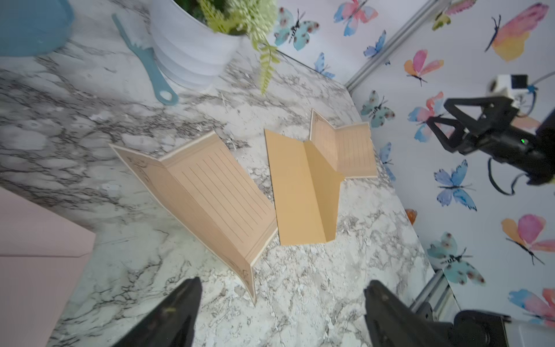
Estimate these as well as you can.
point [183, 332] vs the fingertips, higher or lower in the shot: lower
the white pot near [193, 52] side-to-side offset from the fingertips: 117 mm to the left
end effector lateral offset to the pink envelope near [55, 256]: 200 mm to the left
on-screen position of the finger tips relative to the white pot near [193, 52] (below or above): below
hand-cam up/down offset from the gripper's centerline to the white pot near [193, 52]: 110 mm up
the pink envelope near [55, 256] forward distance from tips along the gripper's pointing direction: 62 mm
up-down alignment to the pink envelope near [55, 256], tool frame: 48 mm down
